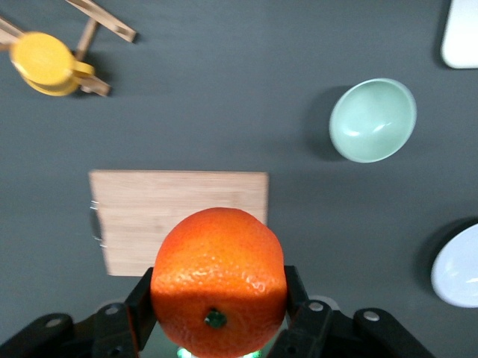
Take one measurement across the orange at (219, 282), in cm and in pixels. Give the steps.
Real span ≈ 6.0 cm
Edge pixels: (151, 282), (285, 282)
Span in the image = 285 − 151 = 134 px
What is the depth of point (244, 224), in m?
0.140
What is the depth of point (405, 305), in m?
0.674
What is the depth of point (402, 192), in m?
0.569
